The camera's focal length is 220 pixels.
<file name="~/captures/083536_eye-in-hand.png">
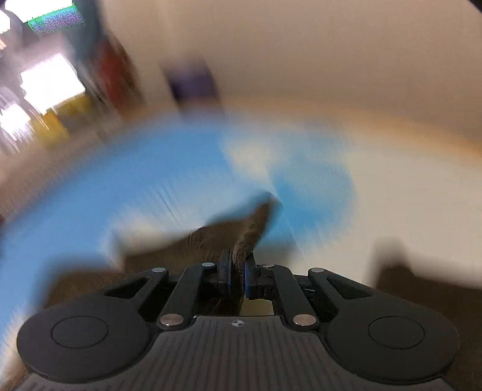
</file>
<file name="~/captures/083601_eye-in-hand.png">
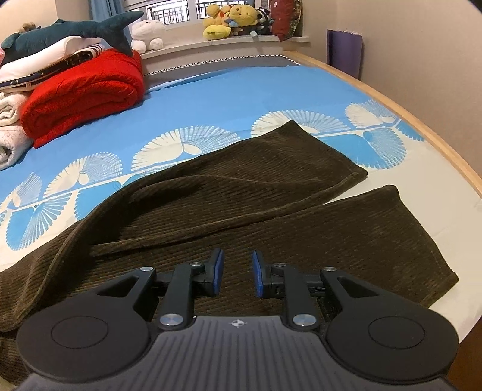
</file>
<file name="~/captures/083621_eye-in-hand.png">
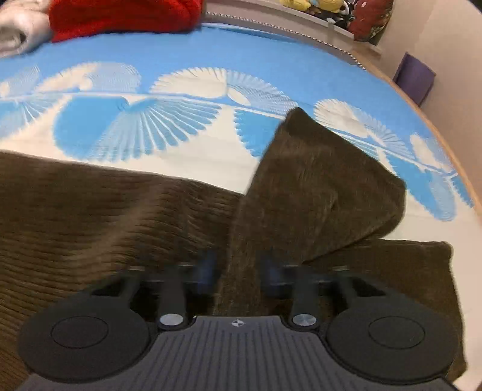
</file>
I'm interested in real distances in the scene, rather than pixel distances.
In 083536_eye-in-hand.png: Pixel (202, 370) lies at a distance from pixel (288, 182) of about 14.0 inches.
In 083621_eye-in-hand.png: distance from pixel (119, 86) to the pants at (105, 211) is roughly 11.2 inches
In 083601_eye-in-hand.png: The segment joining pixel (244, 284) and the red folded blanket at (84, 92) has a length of 33.6 inches.
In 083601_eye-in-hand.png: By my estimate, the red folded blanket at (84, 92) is 24.6 inches from the camera.
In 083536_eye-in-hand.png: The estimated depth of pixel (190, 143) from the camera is 24.9 inches.
